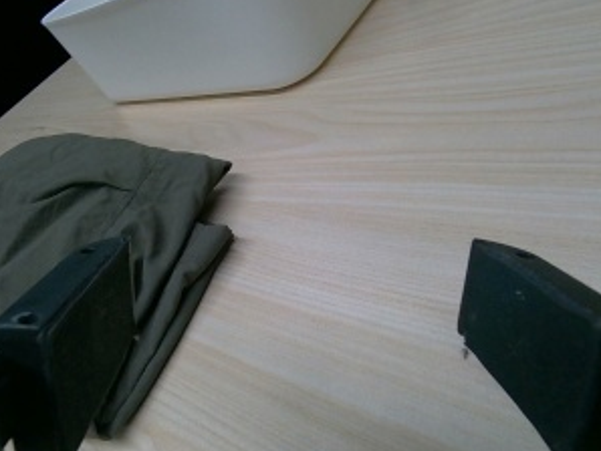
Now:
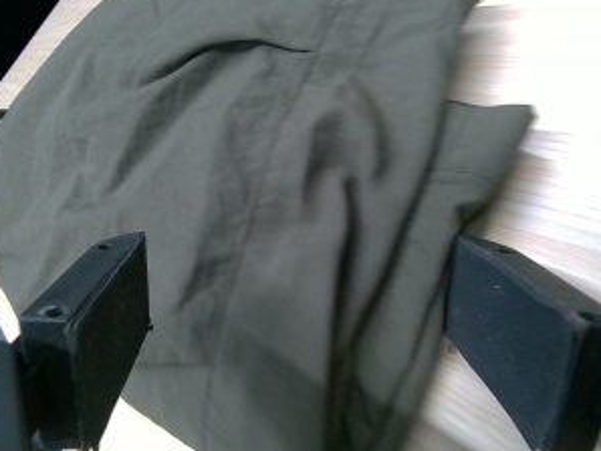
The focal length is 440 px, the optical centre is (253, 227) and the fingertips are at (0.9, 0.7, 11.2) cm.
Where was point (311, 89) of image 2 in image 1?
[127, 211]
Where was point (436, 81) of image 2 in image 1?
[189, 211]
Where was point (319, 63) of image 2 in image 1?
[136, 198]
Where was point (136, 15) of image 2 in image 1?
[37, 159]
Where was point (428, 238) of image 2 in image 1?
[172, 290]
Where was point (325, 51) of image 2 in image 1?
[140, 191]
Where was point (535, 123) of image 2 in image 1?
[234, 234]
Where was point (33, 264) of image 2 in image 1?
out of view
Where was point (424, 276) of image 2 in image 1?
[167, 310]
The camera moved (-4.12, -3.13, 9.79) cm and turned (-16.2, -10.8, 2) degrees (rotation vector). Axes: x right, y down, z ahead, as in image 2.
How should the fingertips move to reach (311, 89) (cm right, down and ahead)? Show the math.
In image 1: (127, 211)
Lens distortion: small
Without the rotation = (127, 211) rotated by (16.2, 10.8, -2) degrees = (207, 87)
Parallax in x = 207 - 311 = -104 px
Pixels from centre = 207 - 253 = -46 px
Depth = (focal length × move right - pixels from centre × move ahead) / parallax = (440 × (-4.12) - (-46) × 9.79) / (-104) = (-1812.8 - (-450.34)) / (-104) = -1362.46 / (-104) = 13.1 cm
Right of the camera = (x - centre x) × depth / focal length = (311 - 253) × 13.1 / 440 = 1.7 cm
Down from the camera = (y - centre y) × depth / focal length = (89 - 227) × 13.1 / 440 = -4.1 cm
From the fingertips = (right, down, depth) - fingertips = (1.7, -4.1, 13.1) - (0.9, 0.7, 11.2) = (0.8, -4.8, 1.9) cm
Between the fingers? no
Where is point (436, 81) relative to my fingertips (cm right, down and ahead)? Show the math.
In image 1: (189, 211)
Lens distortion: small
Without the rotation = (189, 211) rotated by (16.2, 10.8, -2) degrees = (269, 83)
Parallax in x = 269 - 436 = -167 px
Pixels from centre = 269 - 253 = 16 px
Depth = (focal length × move right - pixels from centre × move ahead) / parallax = (440 × (-4.12) - 16 × 9.79) / (-167) = (-1812.8 - 156.64) / (-167) = -1969.44 / (-167) = 11.8 cm
Right of the camera = (x - centre x) × depth / focal length = (436 - 253) × 11.8 / 440 = 4.9 cm
Down from the camera = (y - centre y) × depth / focal length = (81 - 227) × 11.8 / 440 = -3.9 cm
From the fingertips = (right, down, depth) - fingertips = (4.9, -3.9, 11.8) - (0.9, 0.7, 11.2) = (4.0, -4.6, 0.6) cm
Between the fingers? no
